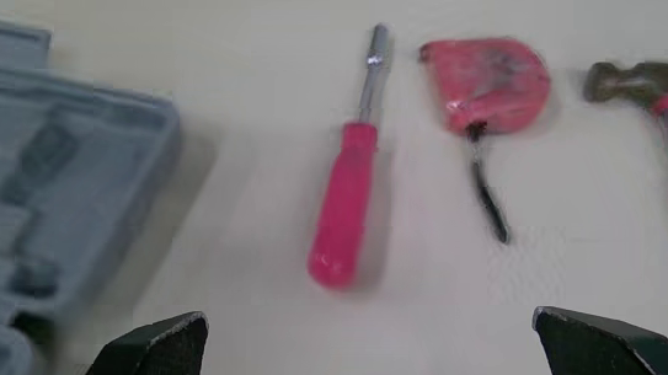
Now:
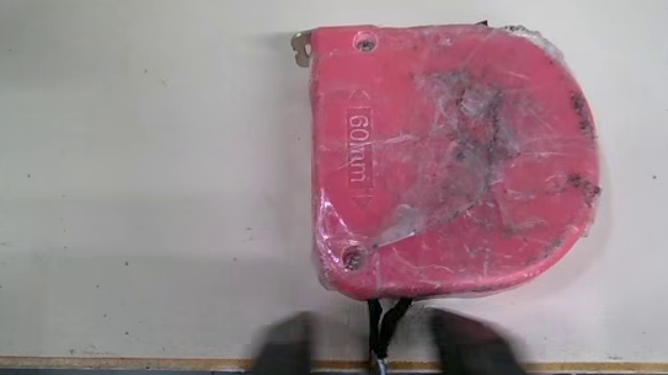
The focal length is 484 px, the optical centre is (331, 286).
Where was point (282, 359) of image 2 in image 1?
on the gripper
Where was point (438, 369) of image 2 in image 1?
on the gripper
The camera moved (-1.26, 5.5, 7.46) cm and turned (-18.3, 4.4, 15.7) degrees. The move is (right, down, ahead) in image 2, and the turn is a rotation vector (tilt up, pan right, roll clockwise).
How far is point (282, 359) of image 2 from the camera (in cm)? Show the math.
Same point in image 1: it moves with the camera, so can't triangulate
Estimated depth ≈ 8.5 cm
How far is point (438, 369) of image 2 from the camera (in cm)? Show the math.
Same point in image 1: it moves with the camera, so can't triangulate
Estimated depth ≈ 9.9 cm
